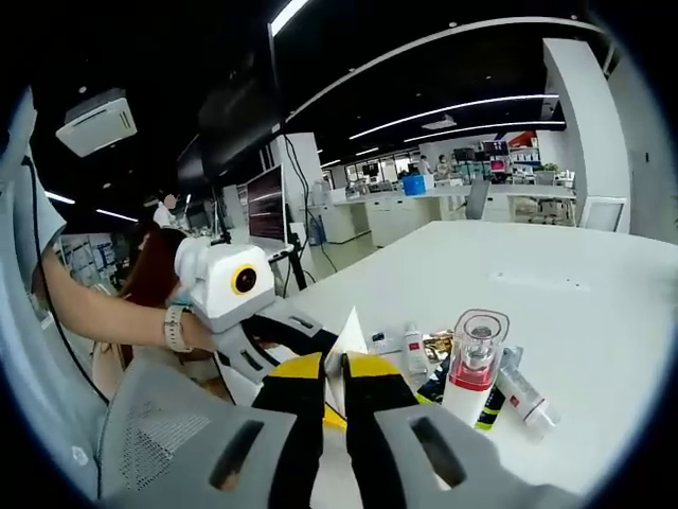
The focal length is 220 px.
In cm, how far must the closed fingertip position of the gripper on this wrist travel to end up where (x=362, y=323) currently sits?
31.9

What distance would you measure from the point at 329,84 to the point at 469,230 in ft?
10.670

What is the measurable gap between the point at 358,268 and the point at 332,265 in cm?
224.3

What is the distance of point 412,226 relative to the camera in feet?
8.935

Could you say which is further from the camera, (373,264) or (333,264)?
(333,264)

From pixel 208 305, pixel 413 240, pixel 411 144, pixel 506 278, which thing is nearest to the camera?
pixel 208 305

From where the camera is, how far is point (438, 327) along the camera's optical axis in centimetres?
36.0

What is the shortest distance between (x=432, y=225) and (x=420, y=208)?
1.735 metres

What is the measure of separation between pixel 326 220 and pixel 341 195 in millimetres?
511

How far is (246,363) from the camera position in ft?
0.490

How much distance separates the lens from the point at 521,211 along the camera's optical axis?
296.9cm

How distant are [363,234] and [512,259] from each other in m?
3.570

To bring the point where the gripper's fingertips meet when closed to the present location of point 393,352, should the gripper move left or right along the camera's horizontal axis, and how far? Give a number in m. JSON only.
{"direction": "right", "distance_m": 0.082}

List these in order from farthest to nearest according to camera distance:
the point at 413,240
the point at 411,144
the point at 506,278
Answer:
the point at 411,144 > the point at 413,240 > the point at 506,278

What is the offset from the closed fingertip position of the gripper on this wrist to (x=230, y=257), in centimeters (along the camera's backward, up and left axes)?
(-3.6, 5.3, 9.6)

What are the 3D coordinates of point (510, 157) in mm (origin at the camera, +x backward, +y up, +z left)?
(-3304, 2027, -3653)

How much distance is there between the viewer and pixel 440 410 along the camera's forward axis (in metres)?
0.050

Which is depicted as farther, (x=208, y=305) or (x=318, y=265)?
(x=318, y=265)

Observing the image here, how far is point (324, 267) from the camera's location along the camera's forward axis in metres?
2.965

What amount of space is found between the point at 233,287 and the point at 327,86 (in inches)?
148.01

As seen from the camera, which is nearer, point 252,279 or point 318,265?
point 252,279

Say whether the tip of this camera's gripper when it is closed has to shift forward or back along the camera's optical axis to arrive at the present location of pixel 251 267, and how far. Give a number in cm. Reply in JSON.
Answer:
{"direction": "forward", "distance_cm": 4.8}

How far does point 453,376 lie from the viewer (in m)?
0.132

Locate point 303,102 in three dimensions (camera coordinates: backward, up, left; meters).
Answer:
(-3.257, 2.673, 0.579)

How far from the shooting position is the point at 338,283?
25.41 inches

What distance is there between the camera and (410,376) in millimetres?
271

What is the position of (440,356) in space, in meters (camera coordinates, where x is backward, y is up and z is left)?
(-0.288, -0.157, -0.158)
